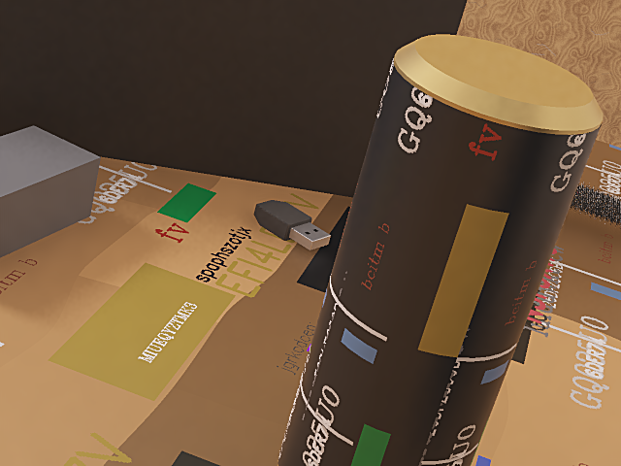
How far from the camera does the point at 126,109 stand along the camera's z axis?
1.612ft

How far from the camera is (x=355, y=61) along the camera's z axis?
1.626 feet

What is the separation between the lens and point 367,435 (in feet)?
0.989

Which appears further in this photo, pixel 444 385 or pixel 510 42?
pixel 510 42

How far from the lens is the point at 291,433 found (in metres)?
0.324

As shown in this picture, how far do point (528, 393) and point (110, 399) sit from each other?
0.498 ft

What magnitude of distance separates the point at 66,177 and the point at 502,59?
19.3cm

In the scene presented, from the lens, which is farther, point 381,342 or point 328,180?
point 328,180

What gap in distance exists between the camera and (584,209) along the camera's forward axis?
55.7cm

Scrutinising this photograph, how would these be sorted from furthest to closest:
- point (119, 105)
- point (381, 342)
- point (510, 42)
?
point (510, 42), point (119, 105), point (381, 342)

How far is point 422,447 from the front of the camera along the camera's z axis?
30.1cm

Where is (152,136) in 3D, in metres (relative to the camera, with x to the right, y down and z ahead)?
(-0.068, -0.042, 0.499)

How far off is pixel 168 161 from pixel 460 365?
24.6 centimetres

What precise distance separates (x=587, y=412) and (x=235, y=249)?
5.78 inches

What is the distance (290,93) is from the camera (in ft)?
1.636

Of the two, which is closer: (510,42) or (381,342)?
(381,342)

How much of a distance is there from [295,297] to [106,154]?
4.77 inches

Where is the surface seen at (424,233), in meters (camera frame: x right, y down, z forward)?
(0.027, 0.000, 0.276)

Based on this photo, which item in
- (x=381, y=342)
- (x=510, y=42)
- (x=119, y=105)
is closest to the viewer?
(x=381, y=342)

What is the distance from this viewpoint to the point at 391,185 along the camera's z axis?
279mm

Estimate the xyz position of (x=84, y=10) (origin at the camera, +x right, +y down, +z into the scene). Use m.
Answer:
(-0.091, -0.090, 0.469)

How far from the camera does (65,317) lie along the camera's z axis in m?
0.384

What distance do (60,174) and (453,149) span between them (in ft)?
0.646
